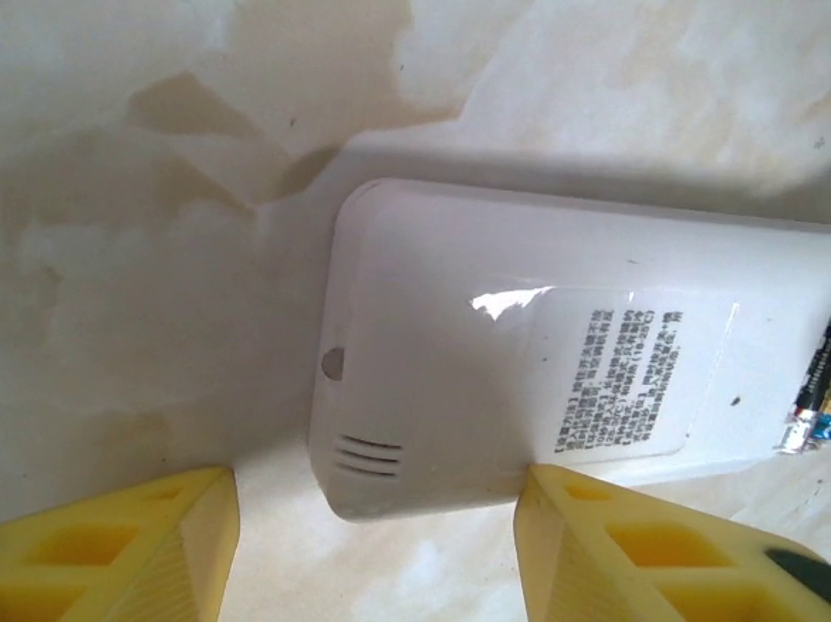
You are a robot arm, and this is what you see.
**Are the gripper fingertips closer than 39 mm to the brownish stain at (172, 107)?**
No

